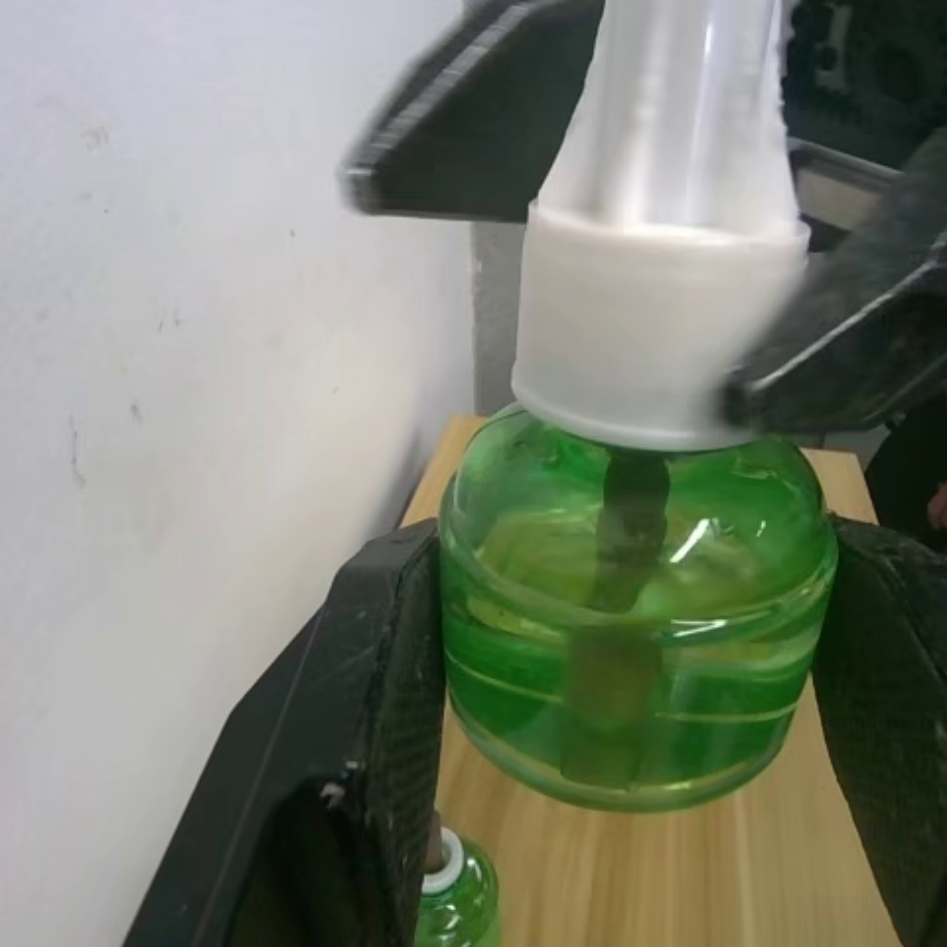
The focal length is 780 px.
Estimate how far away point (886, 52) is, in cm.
9.9
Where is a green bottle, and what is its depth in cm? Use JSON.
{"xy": [636, 592], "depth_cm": 7.1}
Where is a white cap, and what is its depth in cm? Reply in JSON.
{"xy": [667, 237], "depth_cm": 6.1}
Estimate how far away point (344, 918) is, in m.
0.061
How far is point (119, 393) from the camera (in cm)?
23.7
